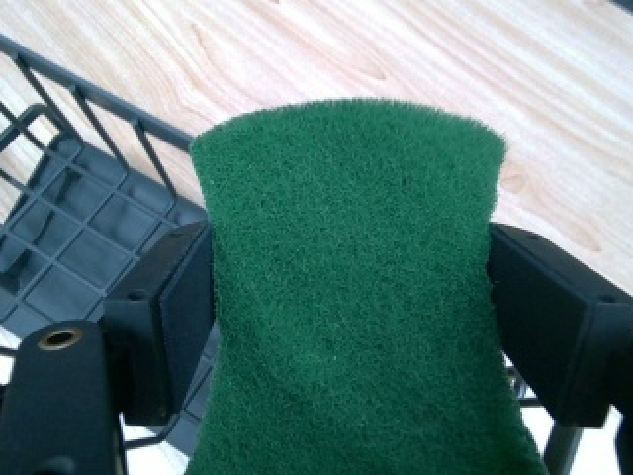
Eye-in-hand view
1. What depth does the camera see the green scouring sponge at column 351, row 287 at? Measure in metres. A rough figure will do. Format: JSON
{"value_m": 0.09}
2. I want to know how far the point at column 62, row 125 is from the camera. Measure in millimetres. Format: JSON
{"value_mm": 201}
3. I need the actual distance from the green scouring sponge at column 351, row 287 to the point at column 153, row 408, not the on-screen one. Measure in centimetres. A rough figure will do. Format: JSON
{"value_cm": 4}
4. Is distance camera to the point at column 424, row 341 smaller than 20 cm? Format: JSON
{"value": true}
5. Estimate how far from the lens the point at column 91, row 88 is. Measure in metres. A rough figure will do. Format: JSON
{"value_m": 0.14}
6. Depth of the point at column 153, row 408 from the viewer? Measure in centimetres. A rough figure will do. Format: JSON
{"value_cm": 7}
